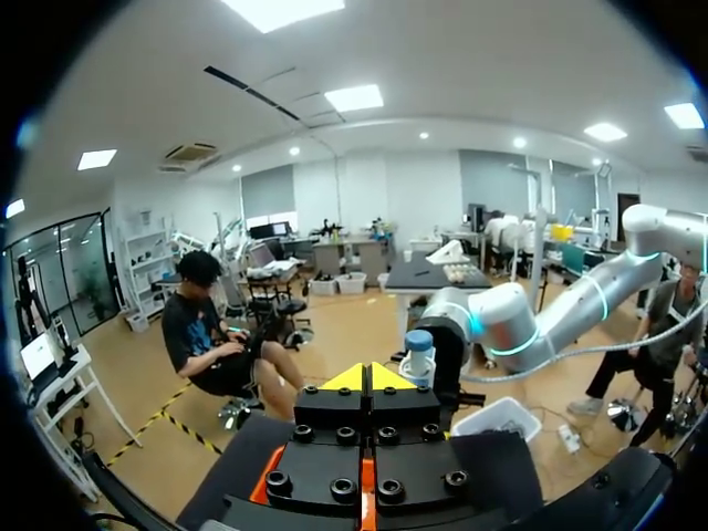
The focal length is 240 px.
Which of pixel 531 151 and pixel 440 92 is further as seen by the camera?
pixel 531 151

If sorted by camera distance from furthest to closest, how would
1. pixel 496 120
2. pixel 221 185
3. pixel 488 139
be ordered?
pixel 221 185, pixel 488 139, pixel 496 120

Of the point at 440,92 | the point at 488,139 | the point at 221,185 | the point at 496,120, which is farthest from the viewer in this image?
the point at 221,185

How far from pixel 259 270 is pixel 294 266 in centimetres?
36.1

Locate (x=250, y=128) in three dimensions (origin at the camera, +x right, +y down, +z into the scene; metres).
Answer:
(-1.602, -2.074, 2.518)

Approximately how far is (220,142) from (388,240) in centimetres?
314.1

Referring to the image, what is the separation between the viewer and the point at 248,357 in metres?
1.062

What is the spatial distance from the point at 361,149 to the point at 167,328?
4.622 m

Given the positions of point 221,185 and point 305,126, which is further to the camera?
point 221,185

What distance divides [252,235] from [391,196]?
11.099ft

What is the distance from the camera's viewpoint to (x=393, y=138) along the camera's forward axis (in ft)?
11.971

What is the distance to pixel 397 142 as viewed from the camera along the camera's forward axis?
3.878m

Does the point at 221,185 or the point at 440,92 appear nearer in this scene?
the point at 440,92

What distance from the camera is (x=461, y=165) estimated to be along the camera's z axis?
14.103ft

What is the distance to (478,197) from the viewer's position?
14.532 feet

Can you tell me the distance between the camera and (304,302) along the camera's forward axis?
2385 millimetres

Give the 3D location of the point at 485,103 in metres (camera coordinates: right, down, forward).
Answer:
(1.507, -2.185, 2.060)

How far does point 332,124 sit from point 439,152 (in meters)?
2.468

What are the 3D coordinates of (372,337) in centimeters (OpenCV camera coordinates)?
(7.3, 62.4, 235.3)

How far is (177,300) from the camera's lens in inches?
38.50

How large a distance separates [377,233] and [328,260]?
901 millimetres

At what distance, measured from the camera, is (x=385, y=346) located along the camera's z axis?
2185mm

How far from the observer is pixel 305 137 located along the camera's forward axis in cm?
316.5
